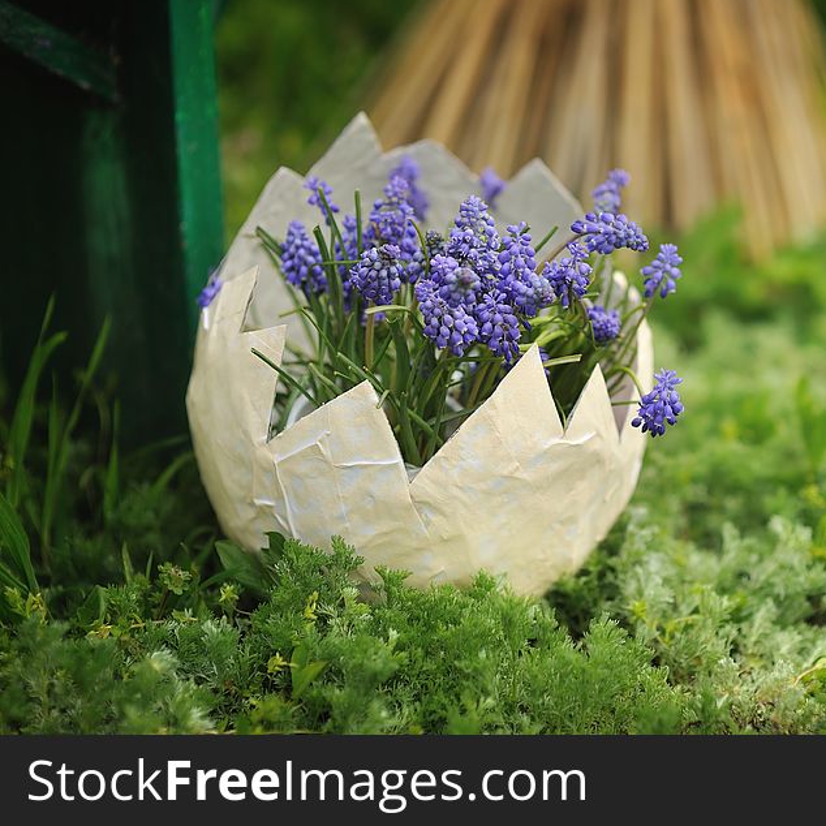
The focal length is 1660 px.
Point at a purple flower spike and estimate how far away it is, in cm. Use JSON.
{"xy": [610, 232], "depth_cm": 82.8}
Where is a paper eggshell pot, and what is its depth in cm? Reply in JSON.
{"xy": [351, 442], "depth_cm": 78.2}
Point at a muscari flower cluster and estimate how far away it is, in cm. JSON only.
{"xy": [478, 271], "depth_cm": 79.4}
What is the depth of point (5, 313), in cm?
100.6
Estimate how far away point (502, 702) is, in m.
0.778
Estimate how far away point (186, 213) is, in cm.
95.0
